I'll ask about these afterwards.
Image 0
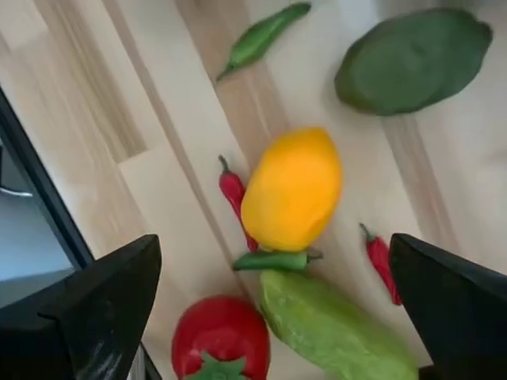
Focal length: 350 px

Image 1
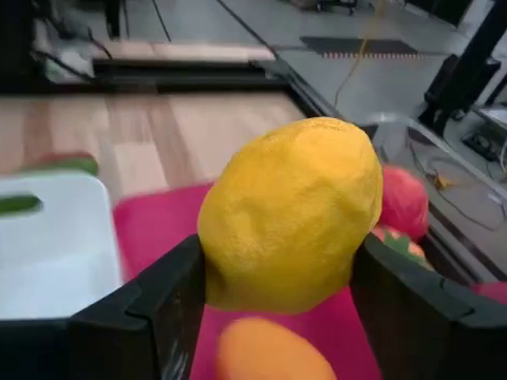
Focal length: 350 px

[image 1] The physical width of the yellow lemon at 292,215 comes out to 51 millimetres.
